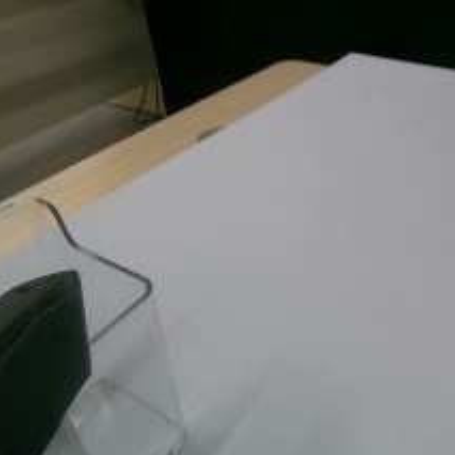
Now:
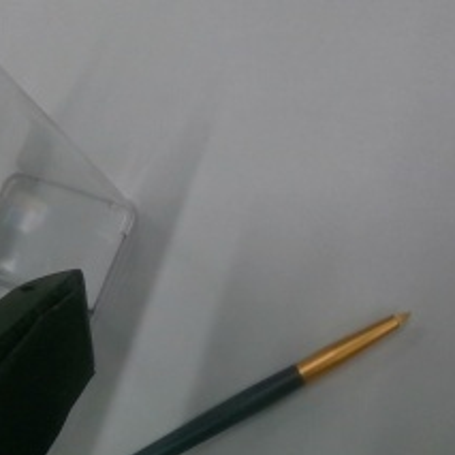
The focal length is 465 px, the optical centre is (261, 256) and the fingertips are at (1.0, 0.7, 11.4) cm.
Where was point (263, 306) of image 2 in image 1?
out of view
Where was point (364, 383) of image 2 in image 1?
out of view
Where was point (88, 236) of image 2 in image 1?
[142, 441]
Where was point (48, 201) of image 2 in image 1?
[117, 408]
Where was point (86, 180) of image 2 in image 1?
[159, 395]
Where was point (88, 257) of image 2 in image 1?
out of view
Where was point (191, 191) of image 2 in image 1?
[238, 428]
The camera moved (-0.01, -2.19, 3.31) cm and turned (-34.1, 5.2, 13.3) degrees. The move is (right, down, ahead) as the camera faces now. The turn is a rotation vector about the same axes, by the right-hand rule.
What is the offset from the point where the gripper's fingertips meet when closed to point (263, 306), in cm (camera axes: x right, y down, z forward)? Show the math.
In image 1: out of view, so can't triangulate
Estimated depth ≈ 15.9 cm
Right of the camera = (x − centre x) × depth ÷ focal length = (263 − 261) × 15.9 ÷ 465 = 0.1 cm
Down from the camera = (y − centre y) × depth ÷ focal length = (306 − 256) × 15.9 ÷ 465 = 1.7 cm
From the fingertips = (right, down, depth) − fingertips = (0.1, 1.7, 15.9) − (1.0, 0.7, 11.4) = (-0.9, 1.0, 4.5) cm
Between the fingers? no
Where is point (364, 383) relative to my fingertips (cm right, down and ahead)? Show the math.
In image 1: out of view, so can't triangulate
Estimated depth ≈ 15.0 cm
Right of the camera = (x − centre x) × depth ÷ focal length = (364 − 261) × 15.0 ÷ 465 = 3.3 cm
Down from the camera = (y − centre y) × depth ÷ focal length = (383 − 256) × 15.0 ÷ 465 = 4.1 cm
From the fingertips = (right, down, depth) − fingertips = (3.3, 4.1, 15.0) − (1.0, 0.7, 11.4) = (2.3, 3.4, 3.6) cm
Between the fingers? no
